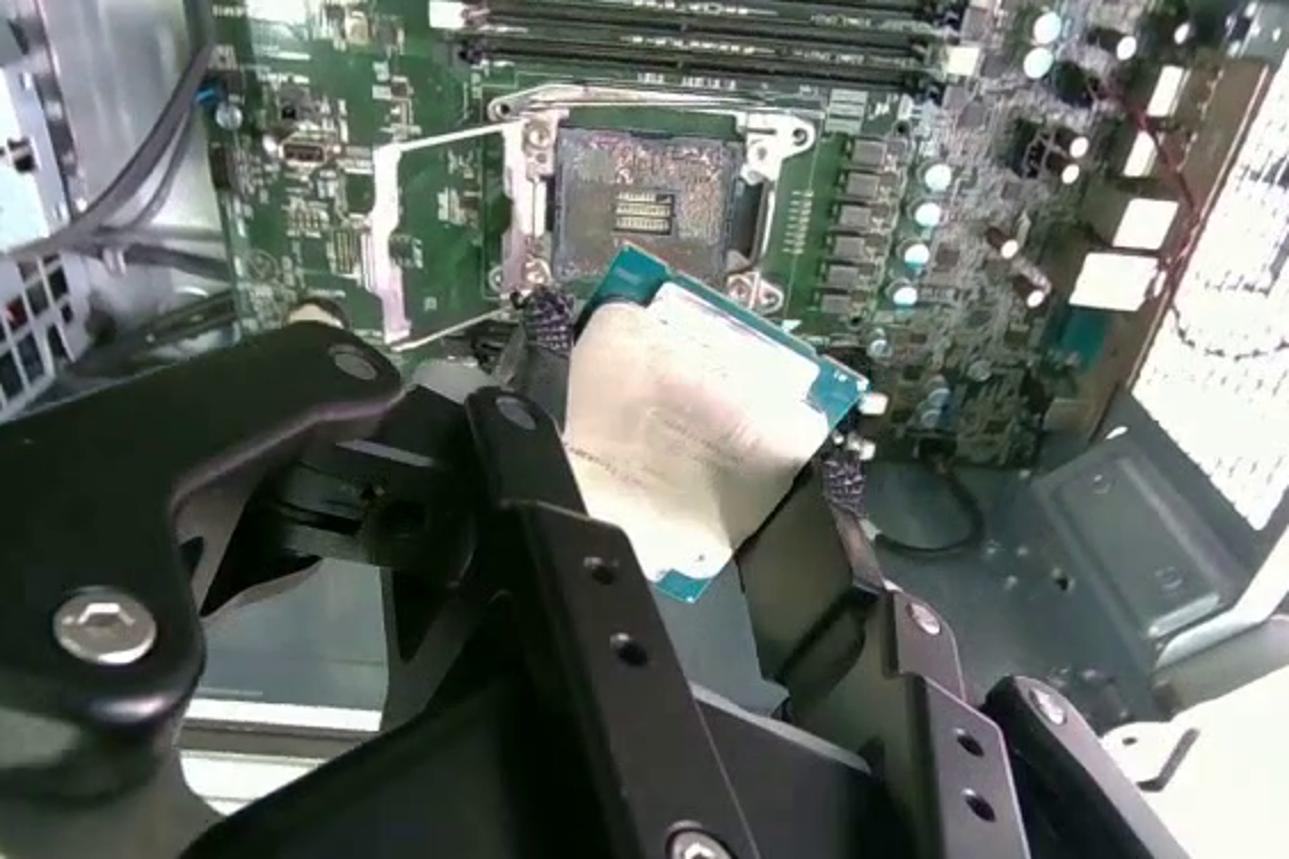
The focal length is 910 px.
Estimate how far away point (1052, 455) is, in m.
0.333
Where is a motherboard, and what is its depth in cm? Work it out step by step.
Location: (862, 140)
Opposite edges: (222, 205), (1178, 205)
Apparent span = 1178 - 222 = 956 px
Actual span ≈ 30.3 cm
Depth = focal length · actual span / apparent span = 910 · 30.3 / 956 = 28.8 cm
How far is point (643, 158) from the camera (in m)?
0.289
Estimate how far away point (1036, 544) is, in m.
0.296
